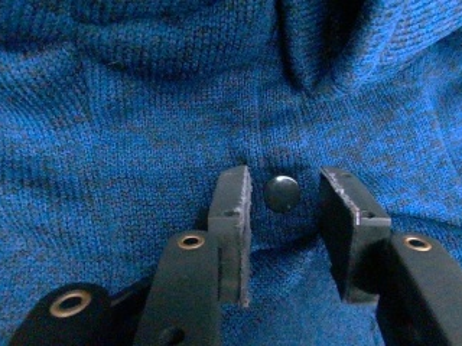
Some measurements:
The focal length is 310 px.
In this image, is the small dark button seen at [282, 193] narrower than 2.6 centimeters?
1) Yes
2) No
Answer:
1
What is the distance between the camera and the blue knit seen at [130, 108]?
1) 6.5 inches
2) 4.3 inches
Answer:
2
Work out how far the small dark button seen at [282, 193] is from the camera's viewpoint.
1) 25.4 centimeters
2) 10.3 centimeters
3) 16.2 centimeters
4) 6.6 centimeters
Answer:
2
